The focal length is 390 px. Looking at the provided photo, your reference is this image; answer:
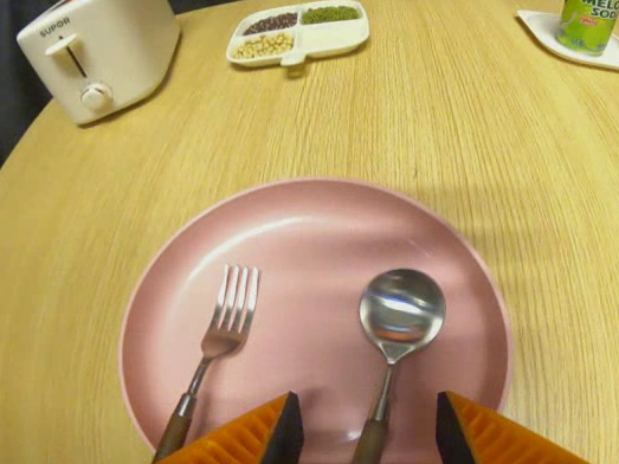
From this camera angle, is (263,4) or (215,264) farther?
(263,4)

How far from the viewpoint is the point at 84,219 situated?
1.012ft

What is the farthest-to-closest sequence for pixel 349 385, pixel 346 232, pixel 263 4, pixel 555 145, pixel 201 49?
pixel 263 4 > pixel 201 49 > pixel 555 145 > pixel 346 232 > pixel 349 385

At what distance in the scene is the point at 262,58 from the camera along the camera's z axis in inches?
14.36

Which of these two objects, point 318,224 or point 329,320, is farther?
point 318,224

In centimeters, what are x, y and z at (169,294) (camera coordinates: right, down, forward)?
(-8.8, 4.3, 22.9)

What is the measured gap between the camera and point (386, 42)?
1.260 ft

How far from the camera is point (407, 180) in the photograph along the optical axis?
0.875 ft

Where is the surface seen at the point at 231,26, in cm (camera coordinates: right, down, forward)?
(-12.3, -33.4, 47.6)

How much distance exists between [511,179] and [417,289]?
5.04 inches

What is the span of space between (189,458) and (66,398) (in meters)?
0.201

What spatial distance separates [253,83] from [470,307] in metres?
0.320

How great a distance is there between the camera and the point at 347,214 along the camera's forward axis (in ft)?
0.786

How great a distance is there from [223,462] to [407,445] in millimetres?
112

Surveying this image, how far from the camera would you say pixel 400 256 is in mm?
222

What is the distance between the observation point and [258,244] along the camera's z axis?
0.799ft

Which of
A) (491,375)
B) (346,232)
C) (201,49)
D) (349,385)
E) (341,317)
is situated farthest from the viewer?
(201,49)

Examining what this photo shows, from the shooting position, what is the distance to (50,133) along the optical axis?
419 mm

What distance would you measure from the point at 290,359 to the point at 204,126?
253 mm

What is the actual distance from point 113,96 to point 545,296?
0.444m

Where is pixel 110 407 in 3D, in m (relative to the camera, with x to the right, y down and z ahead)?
(-0.139, 0.131, 0.211)

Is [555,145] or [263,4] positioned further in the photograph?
[263,4]

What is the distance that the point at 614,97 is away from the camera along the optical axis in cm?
27.9
